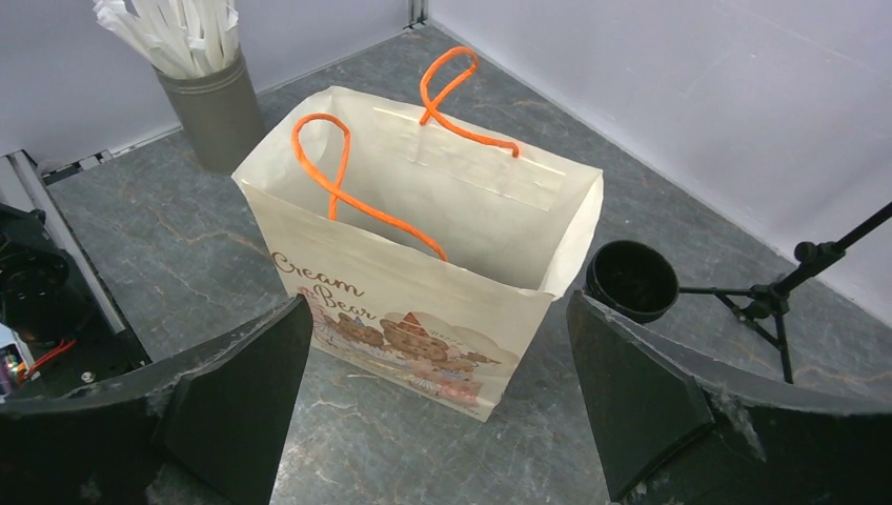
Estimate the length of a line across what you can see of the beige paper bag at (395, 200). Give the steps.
True size ≈ 23.0 cm
Edges: (295, 108), (536, 330)
Apparent size = √((536 - 295)² + (330 - 108)²) = 328 px
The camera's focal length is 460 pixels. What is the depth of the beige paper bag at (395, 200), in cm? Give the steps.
Depth = focal length × true size / apparent size = 460 × 23.0 / 328 = 32.3 cm
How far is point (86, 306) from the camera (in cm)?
49.1
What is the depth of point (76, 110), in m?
0.65
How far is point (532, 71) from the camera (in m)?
0.81
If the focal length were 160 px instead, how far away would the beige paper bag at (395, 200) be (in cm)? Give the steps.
Depth = focal length × true size / apparent size = 160 × 23.0 / 328 = 11.2 cm
